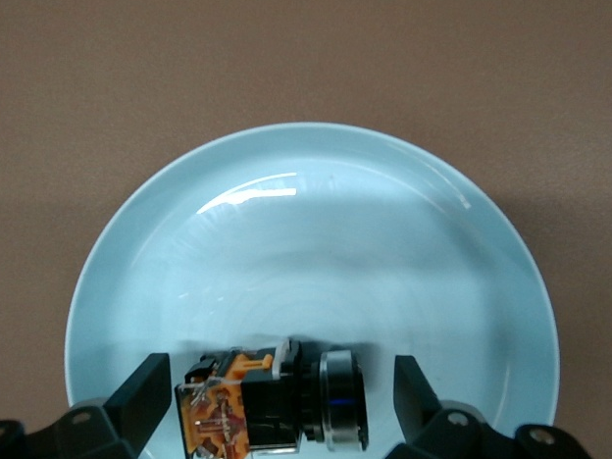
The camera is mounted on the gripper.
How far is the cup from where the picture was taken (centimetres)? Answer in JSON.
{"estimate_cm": null}

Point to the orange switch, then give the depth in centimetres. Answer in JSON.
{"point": [269, 411], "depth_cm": 13.1}

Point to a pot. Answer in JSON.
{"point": null}

